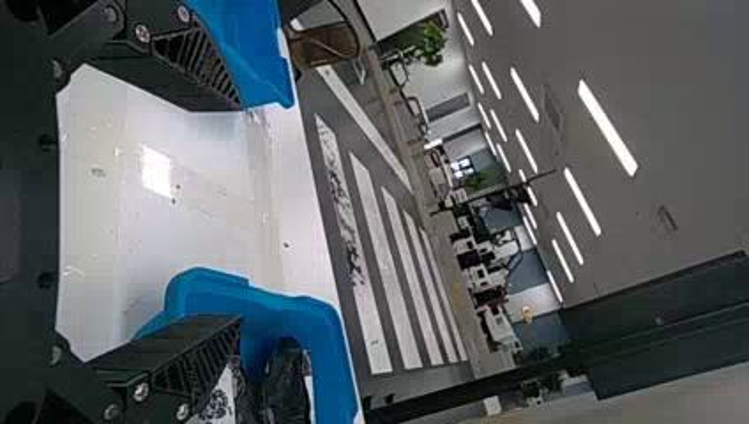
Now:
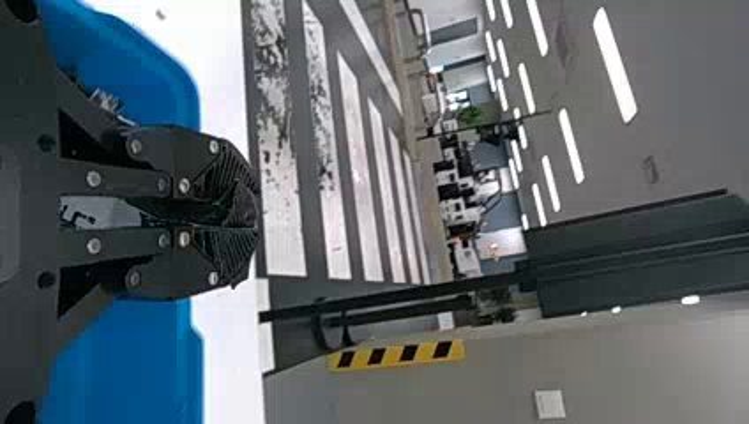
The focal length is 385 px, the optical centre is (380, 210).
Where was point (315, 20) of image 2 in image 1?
[327, 130]
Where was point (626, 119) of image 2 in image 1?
[630, 172]
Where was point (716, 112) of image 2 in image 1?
[714, 162]
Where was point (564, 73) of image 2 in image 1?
[560, 135]
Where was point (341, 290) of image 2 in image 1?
[385, 382]
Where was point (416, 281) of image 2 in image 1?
[453, 360]
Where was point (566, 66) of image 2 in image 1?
[560, 128]
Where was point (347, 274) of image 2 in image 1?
[388, 367]
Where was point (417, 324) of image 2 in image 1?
[464, 412]
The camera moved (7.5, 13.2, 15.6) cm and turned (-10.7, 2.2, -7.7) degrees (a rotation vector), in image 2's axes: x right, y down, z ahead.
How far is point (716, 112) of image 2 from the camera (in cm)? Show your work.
Match in image 1: (714, 162)
Lens distortion: small
With the camera's turn undone = (714, 162) rotated by (10.7, -2.2, 7.7) degrees = (706, 135)
Parallax in y = 135 - 112 = 23 px
Pixels from centre = 135 - 210 = -75 px
Depth = (focal length × move down - pixels from centre × move ahead) / parallax = (385 × 13.2 - (-75) × 15.6) / 23 = (5082 - (-1170)) / 23 = 6252 / 23 = 271.8 cm
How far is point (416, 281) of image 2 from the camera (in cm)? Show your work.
Match in image 1: (453, 360)
Lens distortion: small
With the camera's turn undone = (453, 360) rotated by (10.7, -2.2, 7.7) degrees = (419, 288)
Parallax in y = 288 - 281 = 7 px, too small to triangulate
Depth by eye ≈ 534.2 cm
